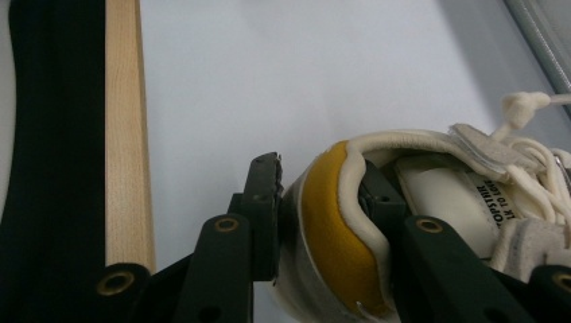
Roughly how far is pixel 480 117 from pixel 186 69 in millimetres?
175

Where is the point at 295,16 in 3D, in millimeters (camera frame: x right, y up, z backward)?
(7, 90, -181)

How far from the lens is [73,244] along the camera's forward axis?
192 mm

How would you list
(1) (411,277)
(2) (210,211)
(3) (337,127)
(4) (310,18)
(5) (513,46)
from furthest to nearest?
1. (5) (513,46)
2. (4) (310,18)
3. (3) (337,127)
4. (2) (210,211)
5. (1) (411,277)

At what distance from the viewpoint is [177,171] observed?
0.452ft

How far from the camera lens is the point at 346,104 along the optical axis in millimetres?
165

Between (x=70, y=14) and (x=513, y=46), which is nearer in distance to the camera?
(x=513, y=46)

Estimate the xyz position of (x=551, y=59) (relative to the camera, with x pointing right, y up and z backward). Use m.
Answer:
(0.182, 0.069, -0.199)

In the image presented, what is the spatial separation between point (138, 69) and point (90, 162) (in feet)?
0.288

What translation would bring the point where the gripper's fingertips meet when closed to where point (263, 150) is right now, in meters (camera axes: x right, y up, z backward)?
(-0.020, 0.012, -0.036)

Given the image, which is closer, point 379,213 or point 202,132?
point 379,213

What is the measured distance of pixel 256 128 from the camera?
15.2 cm

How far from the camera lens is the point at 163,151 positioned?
0.140 metres

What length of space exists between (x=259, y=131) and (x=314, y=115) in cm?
3.2

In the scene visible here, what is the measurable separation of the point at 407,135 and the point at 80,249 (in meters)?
0.212

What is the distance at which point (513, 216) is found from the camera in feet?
0.254

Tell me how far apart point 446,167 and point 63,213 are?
0.753ft

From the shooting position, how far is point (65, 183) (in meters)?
0.204

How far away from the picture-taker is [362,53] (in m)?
0.180

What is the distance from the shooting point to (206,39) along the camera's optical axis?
16.5 centimetres

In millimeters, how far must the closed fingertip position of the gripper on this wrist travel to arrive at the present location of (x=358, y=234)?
50

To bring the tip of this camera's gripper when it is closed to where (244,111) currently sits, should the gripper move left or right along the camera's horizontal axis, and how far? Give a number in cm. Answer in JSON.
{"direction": "left", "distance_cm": 3.0}

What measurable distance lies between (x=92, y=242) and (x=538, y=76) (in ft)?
1.056

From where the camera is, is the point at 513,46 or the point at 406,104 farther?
the point at 513,46

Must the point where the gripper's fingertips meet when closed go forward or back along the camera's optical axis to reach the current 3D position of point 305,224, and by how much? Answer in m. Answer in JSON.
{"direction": "back", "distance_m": 0.042}

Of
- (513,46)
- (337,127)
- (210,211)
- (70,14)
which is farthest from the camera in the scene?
(70,14)

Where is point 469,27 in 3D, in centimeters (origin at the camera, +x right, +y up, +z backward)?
(13.0, 9.4, -20.5)
